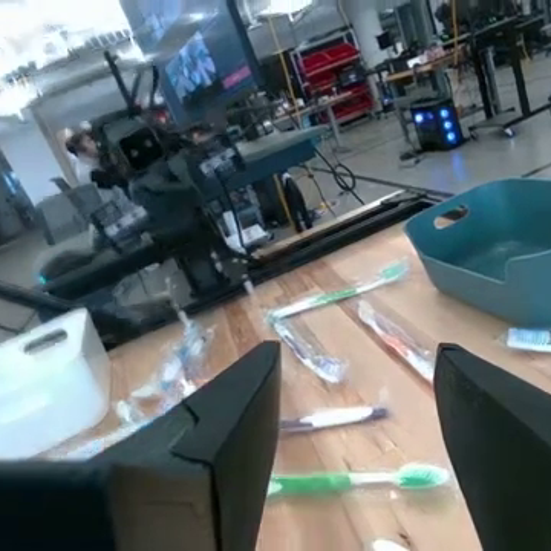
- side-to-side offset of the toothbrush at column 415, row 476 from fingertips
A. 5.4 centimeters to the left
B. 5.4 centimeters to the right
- B
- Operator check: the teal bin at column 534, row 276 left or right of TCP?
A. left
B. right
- B
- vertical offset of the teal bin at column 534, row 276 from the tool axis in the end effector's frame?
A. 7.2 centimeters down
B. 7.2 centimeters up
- A
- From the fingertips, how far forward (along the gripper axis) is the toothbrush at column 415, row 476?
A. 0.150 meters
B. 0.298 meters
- A
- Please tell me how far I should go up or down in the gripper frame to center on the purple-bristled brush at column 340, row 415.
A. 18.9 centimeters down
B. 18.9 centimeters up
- A
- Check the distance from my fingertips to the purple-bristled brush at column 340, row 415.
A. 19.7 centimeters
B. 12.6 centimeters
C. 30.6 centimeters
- C
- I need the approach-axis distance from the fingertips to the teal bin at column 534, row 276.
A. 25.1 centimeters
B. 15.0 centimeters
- A
